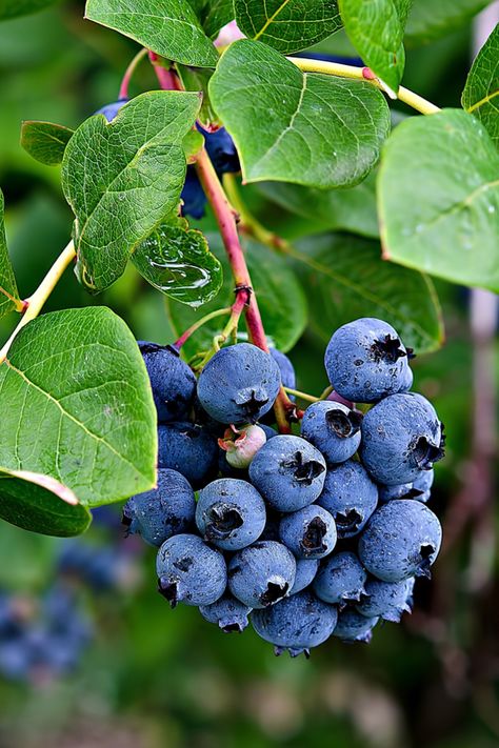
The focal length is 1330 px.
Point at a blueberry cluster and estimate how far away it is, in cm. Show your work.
Position in the image: (291, 489)
Edges: (227, 631), (373, 319)
Apparent size = sqrt((373 - 227)^2 + (631 - 319)^2) = 344 px
Real size ≈ 5.8 cm
Distance = focal length * real size / apparent size = 1330 * 5.8 / 344 = 22.4 cm
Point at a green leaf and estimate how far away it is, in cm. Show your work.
Position in the image: (125, 179)
Edges: (81, 280), (165, 91)
Apparent size = sqrt((165 - 81)^2 + (280 - 91)^2) = 207 px
Real size ≈ 3.5 cm
Distance = focal length * real size / apparent size = 1330 * 3.5 / 207 = 22.5 cm
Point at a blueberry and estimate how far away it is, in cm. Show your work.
Position in the image: (401, 439)
Edges: (381, 482), (420, 395)
Apparent size = sqrt((420 - 381)^2 + (482 - 395)^2) = 95 px
Real size ≈ 1.6 cm
Distance = focal length * real size / apparent size = 1330 * 1.6 / 95 = 22.4 cm
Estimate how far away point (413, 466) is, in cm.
22.2
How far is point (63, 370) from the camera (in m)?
0.220
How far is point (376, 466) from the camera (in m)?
0.222
